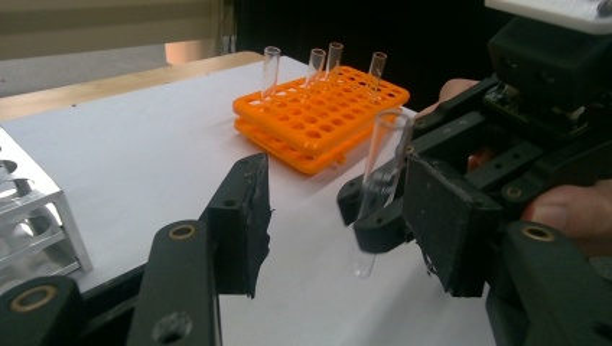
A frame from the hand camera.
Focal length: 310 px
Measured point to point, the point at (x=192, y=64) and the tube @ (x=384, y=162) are 561 millimeters apart.
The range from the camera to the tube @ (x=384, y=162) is 127 millimeters.
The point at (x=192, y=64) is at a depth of 590 millimeters.
